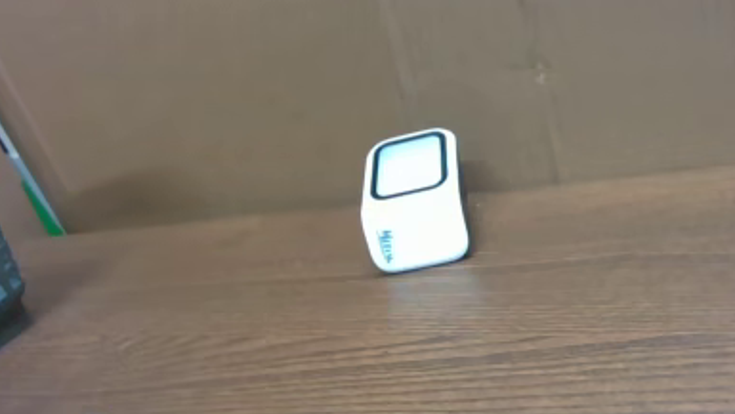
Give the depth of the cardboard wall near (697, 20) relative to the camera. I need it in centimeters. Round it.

Approx. 50 cm.

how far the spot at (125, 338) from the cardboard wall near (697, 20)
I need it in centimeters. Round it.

Approx. 59 cm.

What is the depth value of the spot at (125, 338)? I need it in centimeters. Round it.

Approx. 61 cm.

